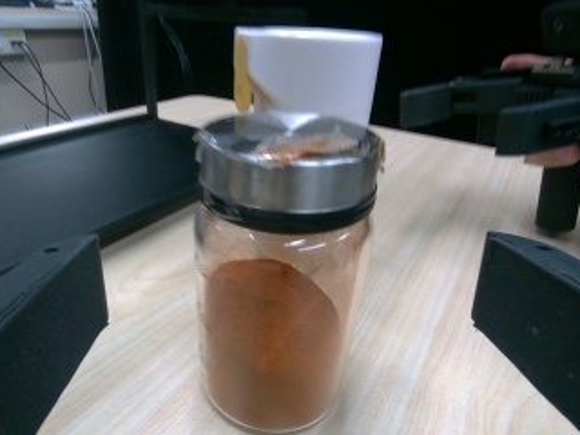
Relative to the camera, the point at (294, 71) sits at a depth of 8 inches.
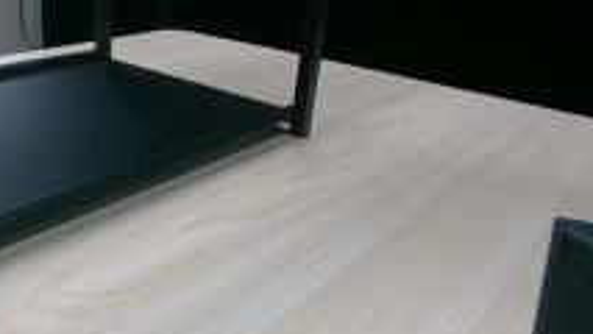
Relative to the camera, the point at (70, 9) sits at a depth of 55 inches.
